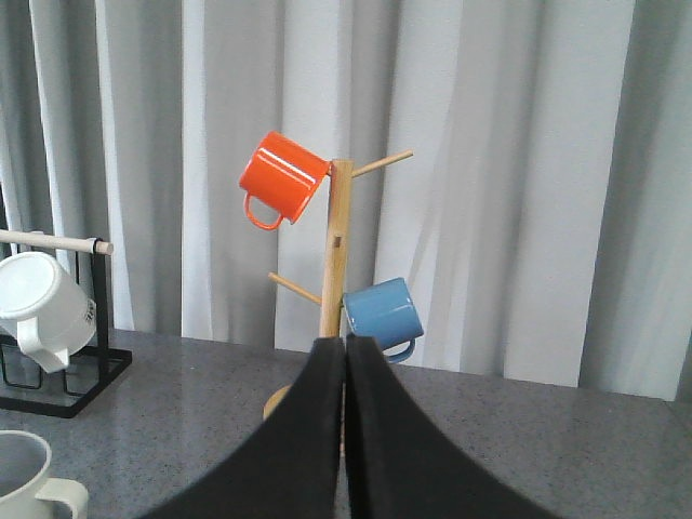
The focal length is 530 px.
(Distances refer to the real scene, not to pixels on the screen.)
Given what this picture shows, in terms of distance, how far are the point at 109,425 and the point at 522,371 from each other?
0.50 m

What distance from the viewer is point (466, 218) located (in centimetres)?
65.9

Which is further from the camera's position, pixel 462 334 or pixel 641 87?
pixel 462 334

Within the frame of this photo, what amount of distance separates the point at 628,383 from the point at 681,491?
7.24 inches

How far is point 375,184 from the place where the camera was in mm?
689

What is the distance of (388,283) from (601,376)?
0.35 meters

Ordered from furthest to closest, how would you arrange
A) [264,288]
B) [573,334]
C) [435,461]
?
1. [264,288]
2. [573,334]
3. [435,461]

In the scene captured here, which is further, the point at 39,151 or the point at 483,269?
the point at 39,151

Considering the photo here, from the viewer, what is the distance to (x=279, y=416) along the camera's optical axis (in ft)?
0.26

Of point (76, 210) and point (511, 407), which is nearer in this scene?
point (511, 407)

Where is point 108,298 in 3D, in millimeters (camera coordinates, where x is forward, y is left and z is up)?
(777, 339, -75)

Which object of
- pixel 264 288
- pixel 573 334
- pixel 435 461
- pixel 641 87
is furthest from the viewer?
pixel 264 288

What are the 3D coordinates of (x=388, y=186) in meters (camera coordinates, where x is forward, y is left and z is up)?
(0.667, -0.058, 0.076)

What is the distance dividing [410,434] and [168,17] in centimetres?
72.2

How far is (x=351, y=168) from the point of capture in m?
0.52

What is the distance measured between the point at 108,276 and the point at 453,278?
1.603ft

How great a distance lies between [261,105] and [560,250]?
411 millimetres

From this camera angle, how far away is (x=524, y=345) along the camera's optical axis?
2.276 feet

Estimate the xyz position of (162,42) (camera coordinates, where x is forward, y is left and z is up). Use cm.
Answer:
(69.3, 23.2, 26.4)

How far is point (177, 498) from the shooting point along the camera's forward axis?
0.193 ft

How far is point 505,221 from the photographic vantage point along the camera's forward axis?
667 mm

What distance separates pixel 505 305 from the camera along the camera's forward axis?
0.70 metres

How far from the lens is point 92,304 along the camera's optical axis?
60.7 cm
